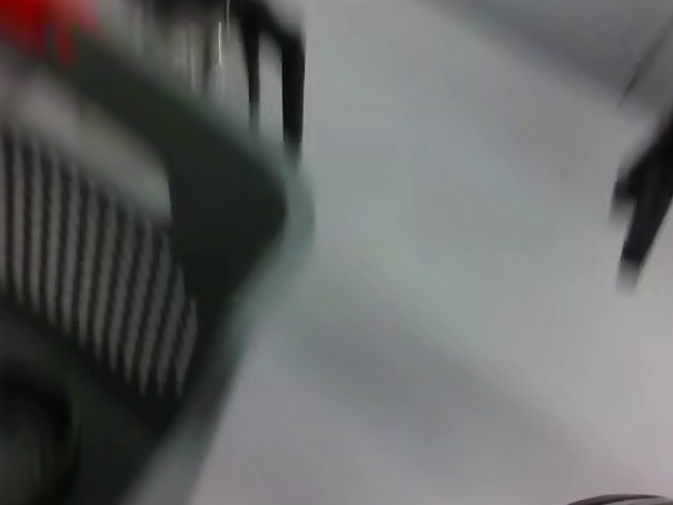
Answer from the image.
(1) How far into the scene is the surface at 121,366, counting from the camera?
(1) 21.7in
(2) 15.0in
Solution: 2
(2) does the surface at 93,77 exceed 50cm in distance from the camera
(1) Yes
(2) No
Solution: 2
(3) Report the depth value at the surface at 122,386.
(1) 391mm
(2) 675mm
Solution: 1
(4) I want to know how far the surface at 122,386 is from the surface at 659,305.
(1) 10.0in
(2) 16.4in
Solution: 2
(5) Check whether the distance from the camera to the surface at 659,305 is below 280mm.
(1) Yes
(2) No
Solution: 2
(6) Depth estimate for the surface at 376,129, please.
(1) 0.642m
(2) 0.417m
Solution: 1
